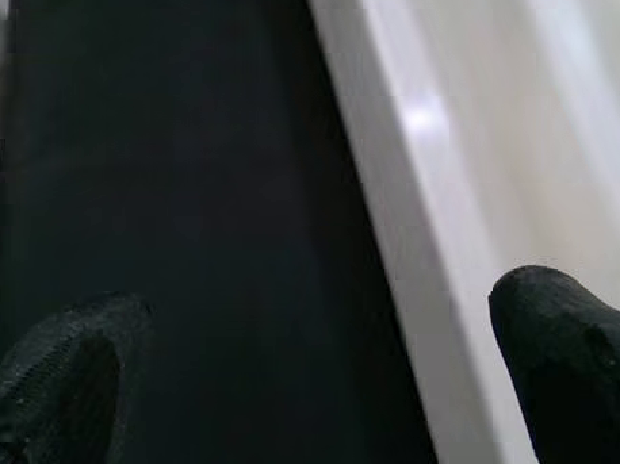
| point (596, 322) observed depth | 7.6 cm |
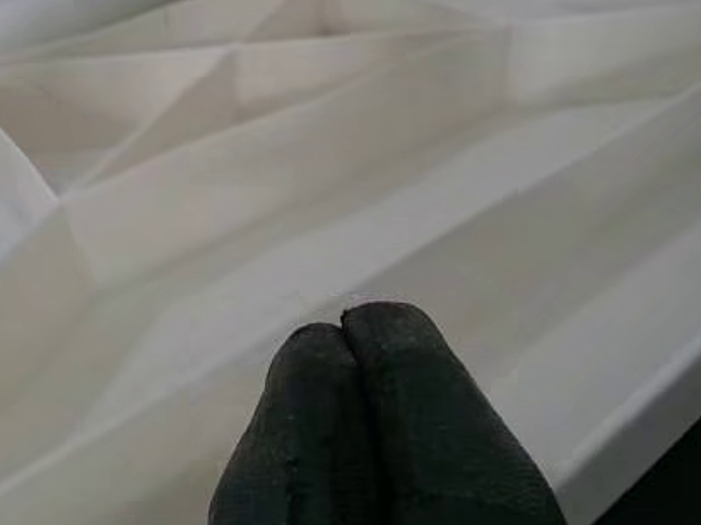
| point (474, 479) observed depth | 6.2 cm |
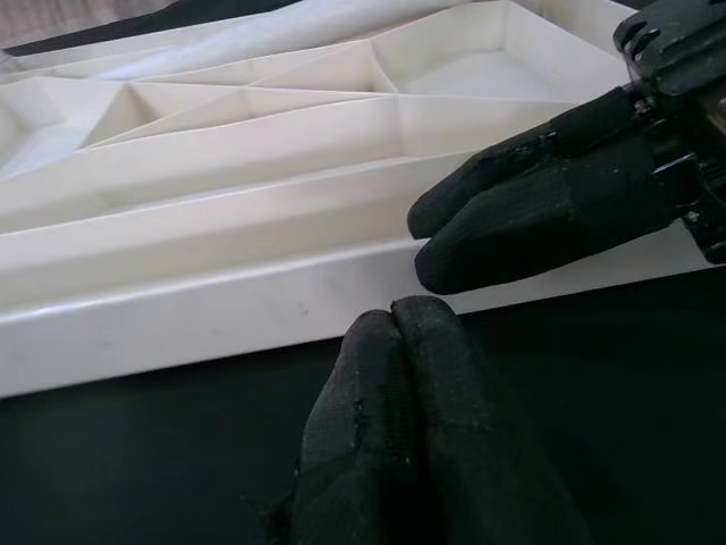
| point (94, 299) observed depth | 13.7 cm |
